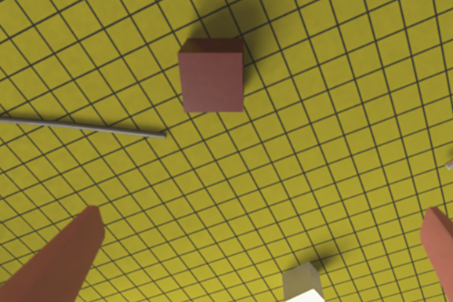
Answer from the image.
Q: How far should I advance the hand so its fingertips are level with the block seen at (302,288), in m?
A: 0.121 metres
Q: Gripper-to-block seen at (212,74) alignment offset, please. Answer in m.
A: Left by 0.028 metres; up by 0.014 metres
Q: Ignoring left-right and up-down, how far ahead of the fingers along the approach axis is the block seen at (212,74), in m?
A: 0.107 metres
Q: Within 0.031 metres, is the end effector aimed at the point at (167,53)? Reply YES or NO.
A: NO
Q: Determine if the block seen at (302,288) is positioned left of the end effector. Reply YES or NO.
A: NO
